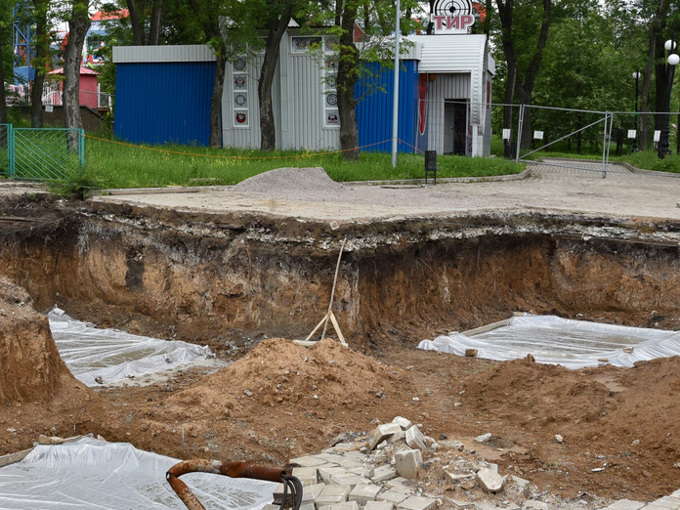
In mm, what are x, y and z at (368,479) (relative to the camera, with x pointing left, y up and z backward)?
(-198, -1682, -8101)

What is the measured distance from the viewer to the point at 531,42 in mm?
44956

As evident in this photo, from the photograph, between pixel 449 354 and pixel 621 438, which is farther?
pixel 449 354

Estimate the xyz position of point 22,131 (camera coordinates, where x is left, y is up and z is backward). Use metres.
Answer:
(5.51, 2.16, -17.84)

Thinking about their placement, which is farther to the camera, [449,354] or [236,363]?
[449,354]

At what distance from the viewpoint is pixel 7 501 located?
771 cm

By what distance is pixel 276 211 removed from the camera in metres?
16.2

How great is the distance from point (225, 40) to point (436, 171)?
8362mm

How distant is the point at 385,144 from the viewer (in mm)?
30865

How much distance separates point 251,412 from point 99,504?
113 inches

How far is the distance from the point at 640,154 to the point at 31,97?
18961 millimetres

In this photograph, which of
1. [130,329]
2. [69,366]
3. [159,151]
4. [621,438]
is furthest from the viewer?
[159,151]

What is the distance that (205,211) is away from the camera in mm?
16096

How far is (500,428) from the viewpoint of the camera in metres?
10.5

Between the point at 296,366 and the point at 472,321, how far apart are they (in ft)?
18.0

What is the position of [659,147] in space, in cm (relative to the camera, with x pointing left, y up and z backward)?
(-1009, 348, -3618)

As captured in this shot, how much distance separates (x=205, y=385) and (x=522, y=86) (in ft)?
111

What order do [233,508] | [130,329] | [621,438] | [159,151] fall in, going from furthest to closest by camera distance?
[159,151] → [130,329] → [621,438] → [233,508]

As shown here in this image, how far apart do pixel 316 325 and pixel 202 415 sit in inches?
175

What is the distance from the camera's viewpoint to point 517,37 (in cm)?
4421

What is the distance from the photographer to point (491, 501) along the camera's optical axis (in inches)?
305

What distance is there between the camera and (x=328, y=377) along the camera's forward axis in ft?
37.5

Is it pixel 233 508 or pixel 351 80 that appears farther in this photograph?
pixel 351 80
